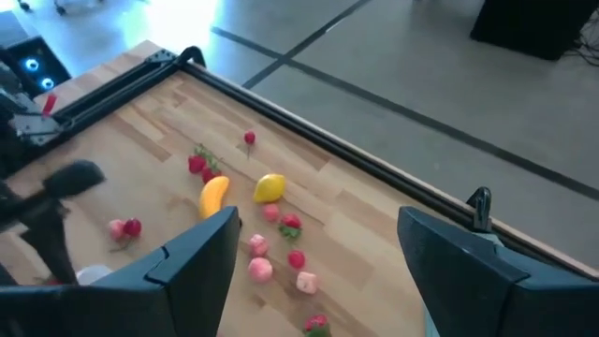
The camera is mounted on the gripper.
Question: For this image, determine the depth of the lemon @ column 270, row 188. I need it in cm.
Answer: The lemon @ column 270, row 188 sits about 48.9 centimeters away.

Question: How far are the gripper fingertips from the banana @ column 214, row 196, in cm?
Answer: 40.8 centimeters.

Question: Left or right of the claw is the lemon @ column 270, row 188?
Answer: Looks like left.

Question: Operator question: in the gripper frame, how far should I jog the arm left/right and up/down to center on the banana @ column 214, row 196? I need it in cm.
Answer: Move the gripper 14.5 centimeters left and 16.0 centimeters down.

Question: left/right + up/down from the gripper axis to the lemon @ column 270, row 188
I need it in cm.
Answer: In the gripper's own frame, pointing the fingers straight at the lemon @ column 270, row 188 calls for a shift of 5.6 centimeters left and 14.8 centimeters down.

